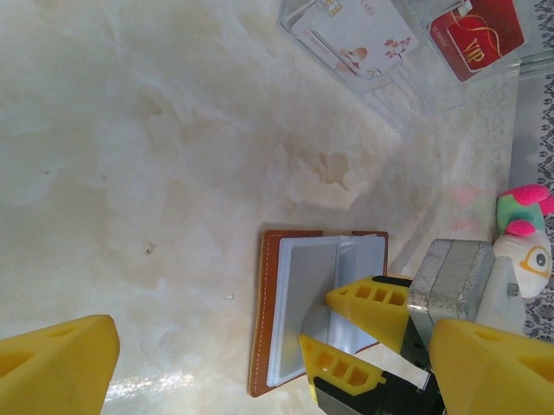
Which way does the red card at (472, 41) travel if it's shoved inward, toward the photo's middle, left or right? left
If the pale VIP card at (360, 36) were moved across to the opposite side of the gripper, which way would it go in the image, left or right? left
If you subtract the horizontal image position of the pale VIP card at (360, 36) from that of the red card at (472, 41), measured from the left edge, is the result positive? yes
